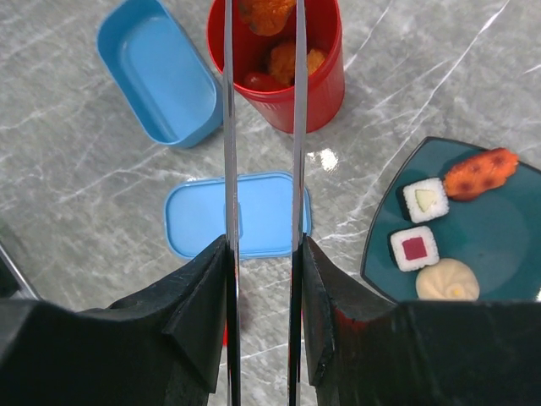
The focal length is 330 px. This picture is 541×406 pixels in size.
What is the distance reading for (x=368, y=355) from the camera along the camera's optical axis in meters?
0.05

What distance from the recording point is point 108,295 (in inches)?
17.87

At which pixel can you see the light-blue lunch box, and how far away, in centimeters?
[160,72], 43.3 centimeters

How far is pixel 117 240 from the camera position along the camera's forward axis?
45.1 cm

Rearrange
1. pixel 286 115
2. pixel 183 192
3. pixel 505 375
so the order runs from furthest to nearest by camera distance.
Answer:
pixel 183 192 > pixel 286 115 > pixel 505 375

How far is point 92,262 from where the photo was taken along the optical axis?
18.10 inches

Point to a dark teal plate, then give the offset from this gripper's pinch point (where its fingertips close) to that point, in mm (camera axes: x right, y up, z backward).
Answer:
(498, 237), offset (234, -19, -190)

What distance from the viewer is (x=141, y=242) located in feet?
1.45

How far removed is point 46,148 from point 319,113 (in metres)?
0.40

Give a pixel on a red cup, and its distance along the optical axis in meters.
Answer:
(280, 75), 0.344 meters

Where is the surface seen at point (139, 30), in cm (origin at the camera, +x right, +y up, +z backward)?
(-18.2, 22.7, -43.7)

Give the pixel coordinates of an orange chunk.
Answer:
(267, 13)

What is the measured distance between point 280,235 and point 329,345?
33.3cm

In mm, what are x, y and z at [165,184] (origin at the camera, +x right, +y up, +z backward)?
(-146, 21, -436)

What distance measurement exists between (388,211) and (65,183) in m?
0.44

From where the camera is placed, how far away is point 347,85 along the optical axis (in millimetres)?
387

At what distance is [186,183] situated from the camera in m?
0.42

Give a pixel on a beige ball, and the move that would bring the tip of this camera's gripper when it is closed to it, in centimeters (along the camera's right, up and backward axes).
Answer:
[447,282], offset (17.2, -6.1, -17.3)

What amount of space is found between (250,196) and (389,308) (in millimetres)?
339

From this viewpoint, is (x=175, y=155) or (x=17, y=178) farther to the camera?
(x=17, y=178)

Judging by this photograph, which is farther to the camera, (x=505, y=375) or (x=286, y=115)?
(x=286, y=115)

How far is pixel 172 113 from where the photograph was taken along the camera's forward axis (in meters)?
0.43
